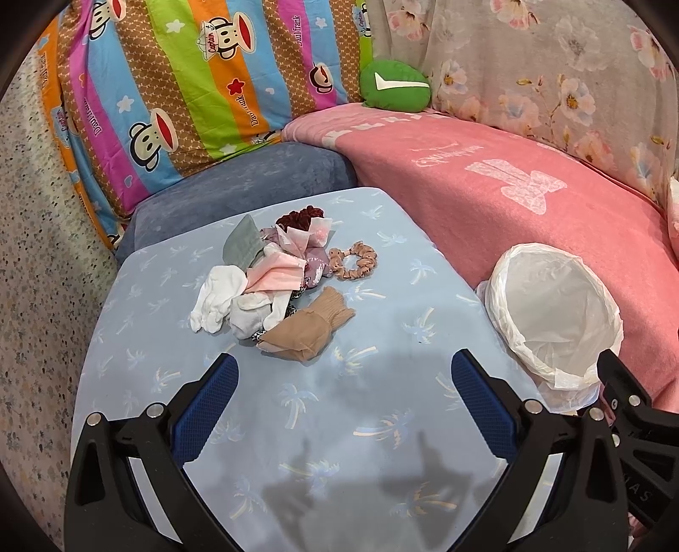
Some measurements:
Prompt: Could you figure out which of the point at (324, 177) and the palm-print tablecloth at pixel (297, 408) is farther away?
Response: The point at (324, 177).

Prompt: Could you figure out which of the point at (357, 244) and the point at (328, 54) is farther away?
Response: The point at (328, 54).

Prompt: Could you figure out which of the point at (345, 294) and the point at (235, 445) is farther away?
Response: The point at (345, 294).

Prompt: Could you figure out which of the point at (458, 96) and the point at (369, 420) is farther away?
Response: The point at (458, 96).

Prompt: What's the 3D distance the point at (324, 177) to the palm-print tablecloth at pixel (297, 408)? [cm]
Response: 68.9 cm.

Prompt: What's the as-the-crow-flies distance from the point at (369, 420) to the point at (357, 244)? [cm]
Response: 25.6 cm.

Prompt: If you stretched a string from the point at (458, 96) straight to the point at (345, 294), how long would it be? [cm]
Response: 112.0 cm.

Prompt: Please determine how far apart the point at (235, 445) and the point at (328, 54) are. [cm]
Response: 129.7 cm.

